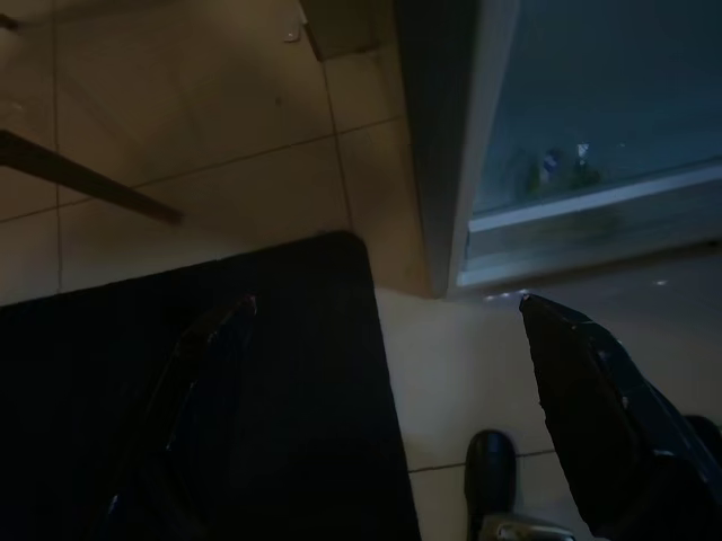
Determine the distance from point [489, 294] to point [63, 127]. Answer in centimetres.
89.6
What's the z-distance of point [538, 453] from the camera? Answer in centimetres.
63.6
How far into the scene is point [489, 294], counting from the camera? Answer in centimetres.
69.5
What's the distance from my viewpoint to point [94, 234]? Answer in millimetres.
862
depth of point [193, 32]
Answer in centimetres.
91.8
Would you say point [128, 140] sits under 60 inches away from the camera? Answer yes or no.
yes
